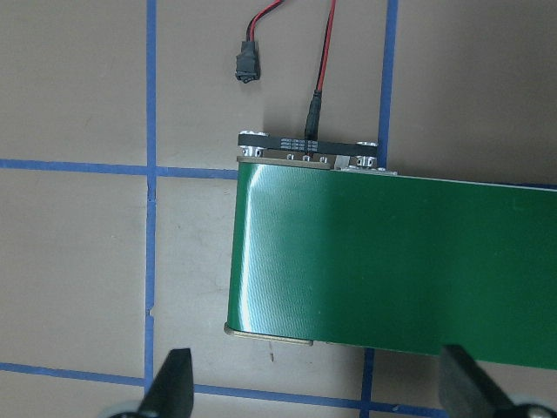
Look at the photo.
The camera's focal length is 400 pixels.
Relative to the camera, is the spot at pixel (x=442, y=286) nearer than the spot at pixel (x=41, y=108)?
Yes.

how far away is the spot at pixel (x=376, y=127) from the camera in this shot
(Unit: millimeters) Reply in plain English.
The spot at pixel (x=376, y=127) sits 400 mm from the camera.

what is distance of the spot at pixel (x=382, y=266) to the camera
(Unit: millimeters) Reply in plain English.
Along the camera's viewing axis, the spot at pixel (x=382, y=266) is 345 mm out.

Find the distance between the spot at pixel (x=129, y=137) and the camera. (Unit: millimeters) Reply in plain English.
From the lens, the spot at pixel (x=129, y=137) is about 428 mm away.

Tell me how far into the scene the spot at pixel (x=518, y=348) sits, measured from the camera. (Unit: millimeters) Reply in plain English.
Relative to the camera, the spot at pixel (x=518, y=348) sits at a depth of 337 mm.

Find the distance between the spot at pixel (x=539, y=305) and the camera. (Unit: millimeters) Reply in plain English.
The scene depth at the spot at pixel (x=539, y=305) is 333 mm.

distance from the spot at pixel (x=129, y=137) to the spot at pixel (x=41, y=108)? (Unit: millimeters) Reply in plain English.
From the spot at pixel (x=129, y=137) to the spot at pixel (x=41, y=108) it is 104 mm.

